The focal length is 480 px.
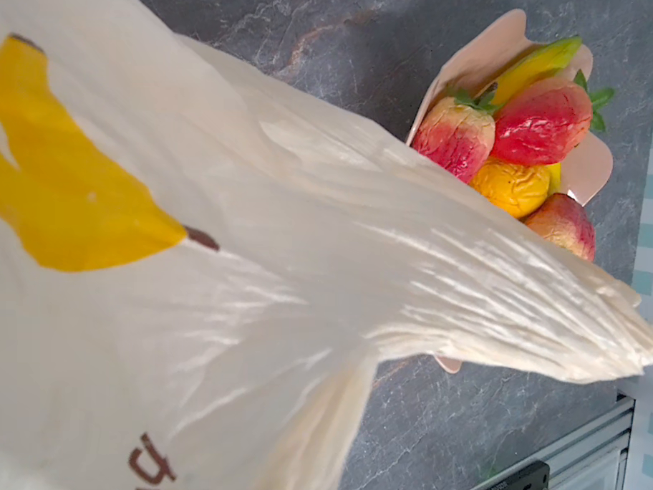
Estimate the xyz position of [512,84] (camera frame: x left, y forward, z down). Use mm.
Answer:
(-134, 394, -110)

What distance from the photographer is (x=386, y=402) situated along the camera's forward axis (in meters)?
0.433

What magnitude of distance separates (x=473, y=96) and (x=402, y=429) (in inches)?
10.81

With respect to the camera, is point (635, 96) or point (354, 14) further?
point (635, 96)

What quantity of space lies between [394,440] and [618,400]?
0.460 metres

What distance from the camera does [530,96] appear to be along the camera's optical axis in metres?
0.381

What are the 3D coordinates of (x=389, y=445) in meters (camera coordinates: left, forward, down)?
(-0.054, 0.443, 0.171)

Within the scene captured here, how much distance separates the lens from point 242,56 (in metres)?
0.308

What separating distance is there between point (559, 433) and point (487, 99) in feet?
1.465

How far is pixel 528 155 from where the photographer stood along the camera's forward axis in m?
0.385

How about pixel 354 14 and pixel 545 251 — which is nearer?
pixel 545 251

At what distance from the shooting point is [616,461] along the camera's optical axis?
741mm

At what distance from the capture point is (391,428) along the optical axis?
0.442 meters

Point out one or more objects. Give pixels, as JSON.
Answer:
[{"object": "plastic bag", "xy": [5, 319]}]

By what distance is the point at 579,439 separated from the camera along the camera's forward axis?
66.5 centimetres

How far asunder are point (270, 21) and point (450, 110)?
0.448ft

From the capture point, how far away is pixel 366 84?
0.375 metres
